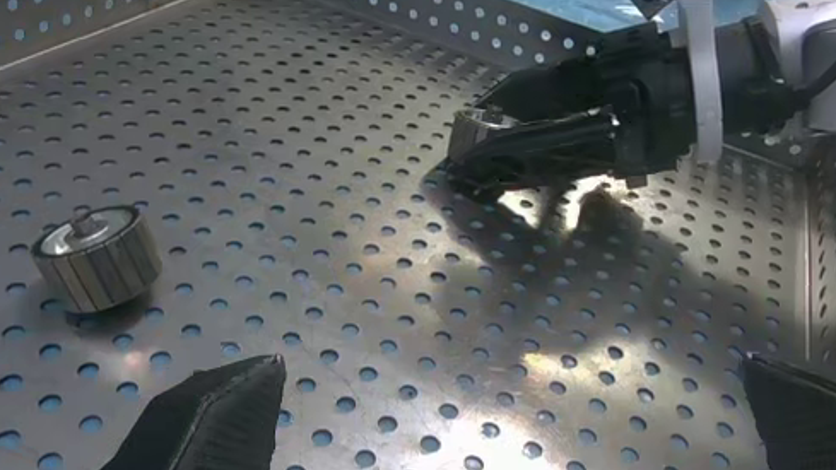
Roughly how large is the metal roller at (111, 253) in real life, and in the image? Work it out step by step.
Physical size ≈ 3.6 cm
Edge pixels: (48, 285), (149, 234)
Size in the image = √((149 - 48)² + (285 - 234)²) = 113 px
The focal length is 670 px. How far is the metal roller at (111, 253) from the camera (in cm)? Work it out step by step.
Depth = focal length × physical size / size in the image = 670 × 3.6 / 113 = 21.3 cm
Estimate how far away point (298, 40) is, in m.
0.42
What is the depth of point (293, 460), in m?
0.21
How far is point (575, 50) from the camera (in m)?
0.43
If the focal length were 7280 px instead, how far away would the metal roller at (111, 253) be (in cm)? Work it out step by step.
Depth = focal length × physical size / size in the image = 7280 × 3.6 / 113 = 231.9 cm
